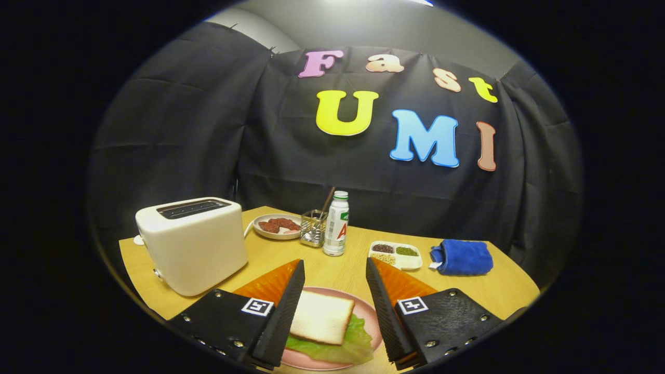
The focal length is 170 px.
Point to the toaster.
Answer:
(193,243)

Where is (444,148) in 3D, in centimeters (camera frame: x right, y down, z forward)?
(49.8, -24.1, 65.4)

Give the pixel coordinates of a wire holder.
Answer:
[313,227]

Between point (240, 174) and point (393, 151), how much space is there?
862 mm

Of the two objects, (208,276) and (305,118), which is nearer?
(208,276)

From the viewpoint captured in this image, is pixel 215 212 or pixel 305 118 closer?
pixel 215 212

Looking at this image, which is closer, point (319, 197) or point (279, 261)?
point (279, 261)

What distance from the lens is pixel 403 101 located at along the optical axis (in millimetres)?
676

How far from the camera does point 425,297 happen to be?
0.216 feet

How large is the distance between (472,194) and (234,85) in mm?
1458

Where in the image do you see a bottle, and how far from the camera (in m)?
(337, 224), 0.429 m

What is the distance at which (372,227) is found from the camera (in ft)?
2.512

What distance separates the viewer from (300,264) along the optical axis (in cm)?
13.1

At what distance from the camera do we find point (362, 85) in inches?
28.03

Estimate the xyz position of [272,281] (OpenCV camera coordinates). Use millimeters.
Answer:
(-45, 70, 97)

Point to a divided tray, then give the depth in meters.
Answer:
(396,255), 0.440 meters

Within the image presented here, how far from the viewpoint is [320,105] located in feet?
2.520

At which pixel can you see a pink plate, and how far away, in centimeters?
(363, 305), 22.6 centimeters

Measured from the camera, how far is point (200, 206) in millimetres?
247

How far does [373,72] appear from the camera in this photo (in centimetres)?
68.8

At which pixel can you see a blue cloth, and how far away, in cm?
[462, 256], 33.4 cm

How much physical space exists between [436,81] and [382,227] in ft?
3.159

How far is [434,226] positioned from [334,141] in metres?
0.666
